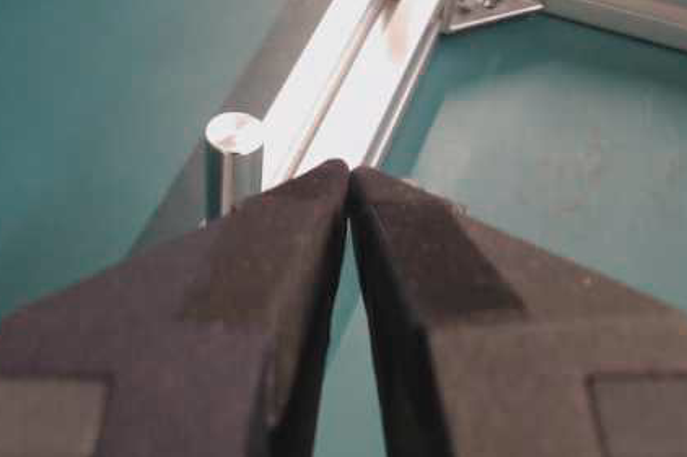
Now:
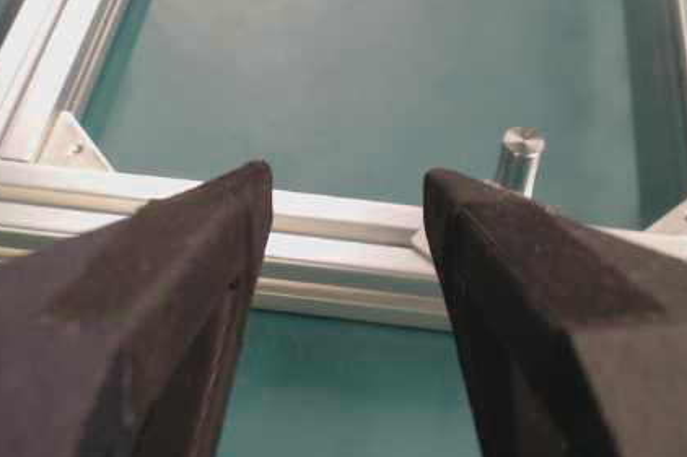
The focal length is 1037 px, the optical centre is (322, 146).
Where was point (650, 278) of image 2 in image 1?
on the gripper
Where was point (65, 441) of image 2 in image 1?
on the gripper
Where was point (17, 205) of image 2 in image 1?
out of view
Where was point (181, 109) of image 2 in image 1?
out of view
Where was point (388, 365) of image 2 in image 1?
out of view
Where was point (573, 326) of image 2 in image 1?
on the gripper
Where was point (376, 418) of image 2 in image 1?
out of view
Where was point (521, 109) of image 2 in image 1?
out of view
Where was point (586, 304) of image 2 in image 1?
on the gripper
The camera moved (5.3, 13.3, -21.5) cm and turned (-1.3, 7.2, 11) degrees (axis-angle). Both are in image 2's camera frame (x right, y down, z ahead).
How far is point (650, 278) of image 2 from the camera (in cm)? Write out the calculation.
Match in image 1: it moves with the camera, so can't triangulate
Estimated depth ≈ 9.0 cm
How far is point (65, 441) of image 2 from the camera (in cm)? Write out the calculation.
Match in image 1: it moves with the camera, so can't triangulate
Estimated depth ≈ 6.8 cm
